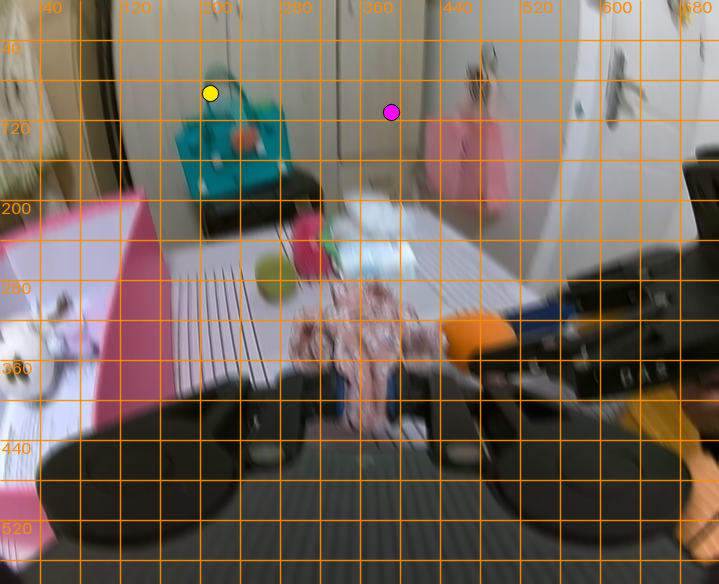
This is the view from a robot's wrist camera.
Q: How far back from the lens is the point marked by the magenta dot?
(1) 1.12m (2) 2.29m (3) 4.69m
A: 1
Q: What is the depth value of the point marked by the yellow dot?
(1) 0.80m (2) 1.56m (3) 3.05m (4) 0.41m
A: 1
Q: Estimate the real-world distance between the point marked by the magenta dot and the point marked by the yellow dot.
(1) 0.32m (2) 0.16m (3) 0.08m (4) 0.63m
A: 4
